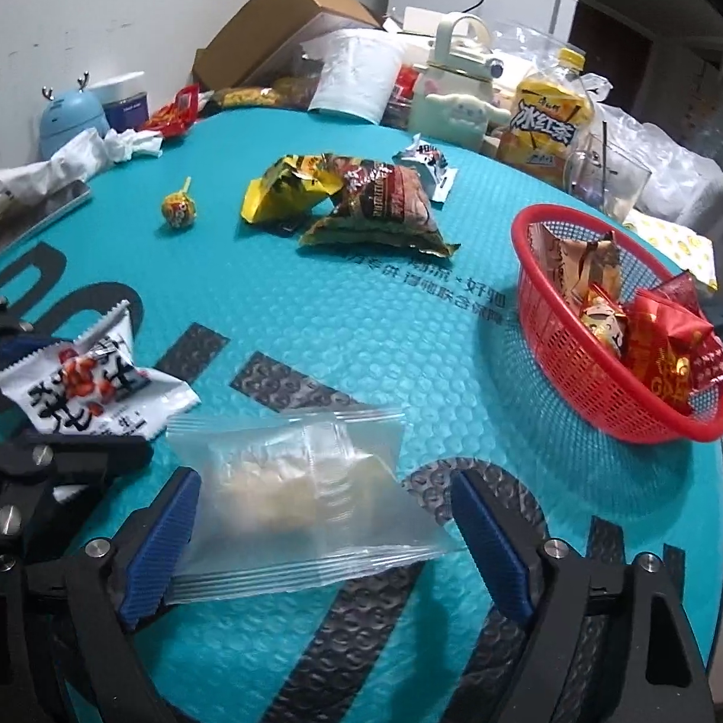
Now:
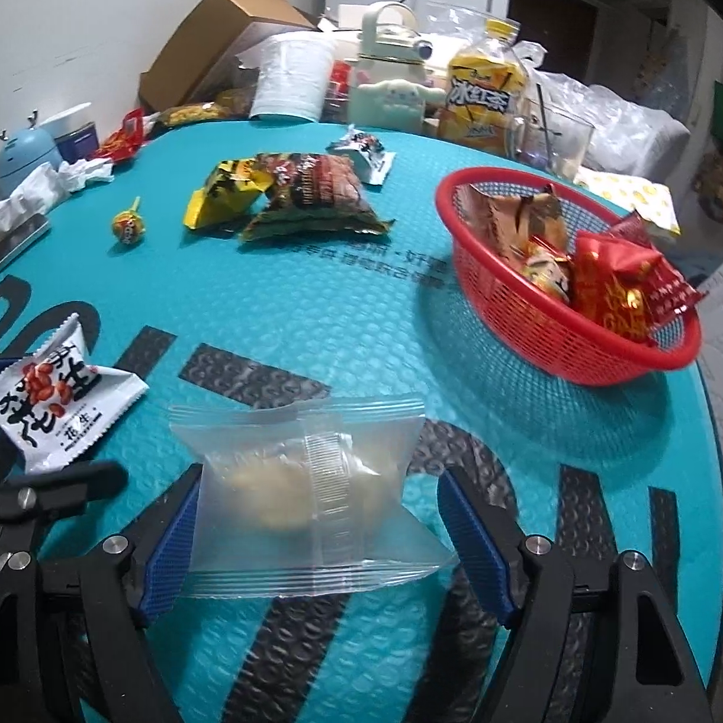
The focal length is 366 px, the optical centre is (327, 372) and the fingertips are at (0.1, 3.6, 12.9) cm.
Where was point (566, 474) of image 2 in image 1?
[596, 525]
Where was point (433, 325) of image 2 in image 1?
[492, 363]
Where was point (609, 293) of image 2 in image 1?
[660, 358]
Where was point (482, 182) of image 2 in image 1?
[553, 221]
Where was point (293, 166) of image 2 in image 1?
[366, 173]
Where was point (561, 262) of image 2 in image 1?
[619, 317]
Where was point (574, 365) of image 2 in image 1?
[616, 420]
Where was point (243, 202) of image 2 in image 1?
[306, 202]
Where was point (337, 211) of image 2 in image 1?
[405, 228]
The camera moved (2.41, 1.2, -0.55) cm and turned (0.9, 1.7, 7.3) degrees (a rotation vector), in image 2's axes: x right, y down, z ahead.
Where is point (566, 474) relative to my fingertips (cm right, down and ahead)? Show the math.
Match in image 1: (596, 525)
Lens distortion: too large to triangulate
Estimated depth: about 13.7 cm
Right of the camera: about 11.0 cm
Down from the camera: about 4.6 cm
Offset = (right, down, depth) - fingertips = (11.0, 4.6, 13.7) - (0.1, 3.6, 12.9) = (10.9, 1.0, 0.8) cm
Would the fingertips close on that exact spot? no
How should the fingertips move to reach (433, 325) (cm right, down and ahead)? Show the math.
Match in image 1: (492, 363)
Lens distortion: too large to triangulate
Estimated depth: about 18.8 cm
Right of the camera: about 5.6 cm
Down from the camera: about -2.5 cm
Offset = (right, down, depth) - fingertips = (5.6, -2.5, 18.8) - (0.1, 3.6, 12.9) = (5.5, -6.1, 5.9) cm
Would the fingertips close on that exact spot? no
